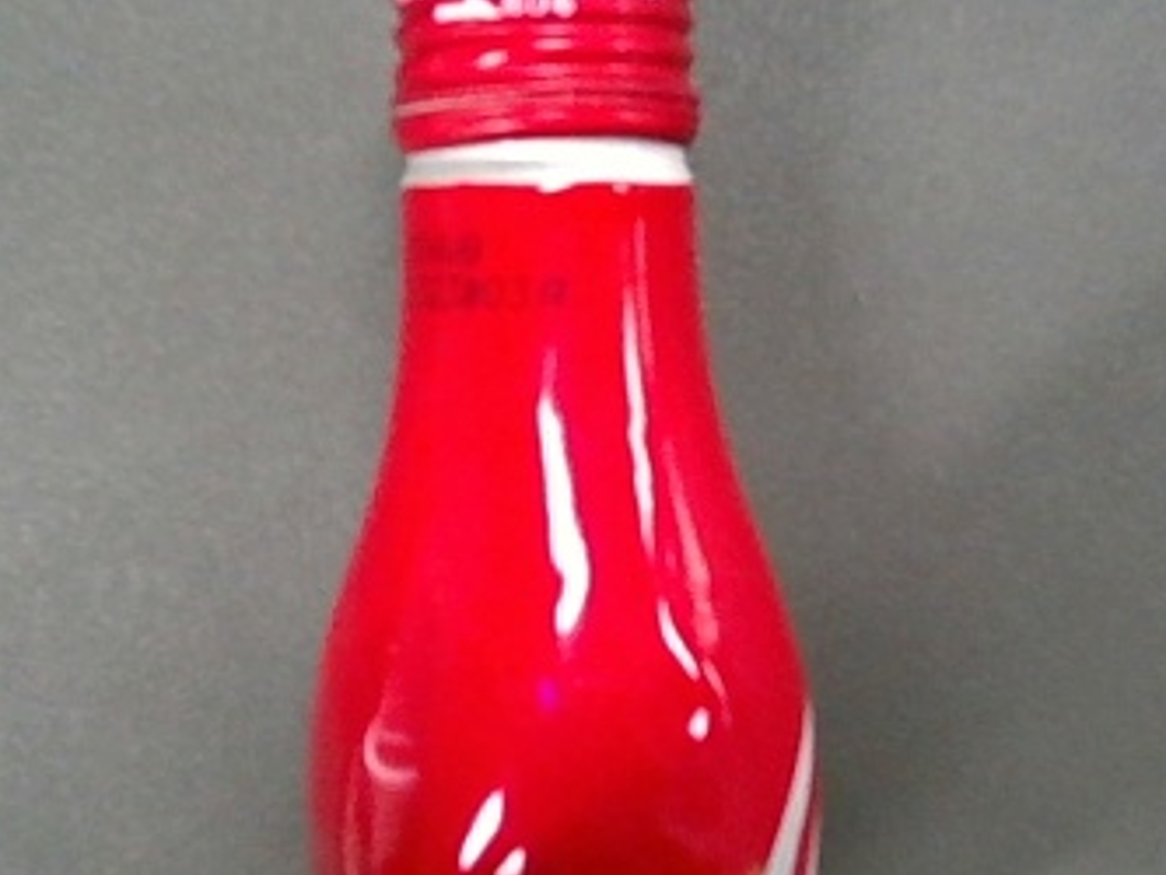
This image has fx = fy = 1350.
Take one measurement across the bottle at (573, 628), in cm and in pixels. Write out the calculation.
Physical span ≈ 4.1 cm
Edges: (334, 628), (789, 628)
Apparent span = 789 - 334 = 455 px
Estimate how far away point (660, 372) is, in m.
0.116
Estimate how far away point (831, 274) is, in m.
0.157
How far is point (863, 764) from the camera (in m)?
0.168
